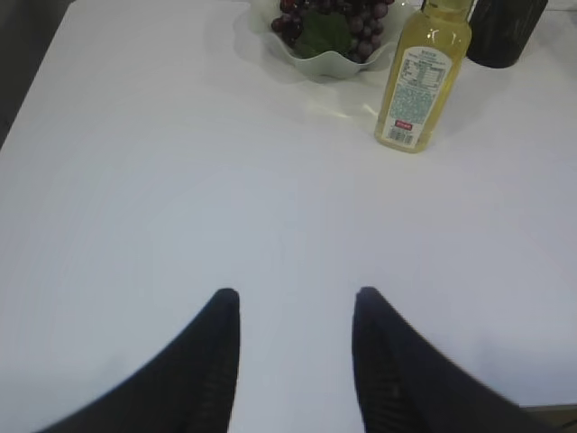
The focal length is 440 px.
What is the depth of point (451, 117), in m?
0.53
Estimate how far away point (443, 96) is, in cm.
43.2
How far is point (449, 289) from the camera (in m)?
0.39
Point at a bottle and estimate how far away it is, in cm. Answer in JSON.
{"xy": [435, 36], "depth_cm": 38.6}
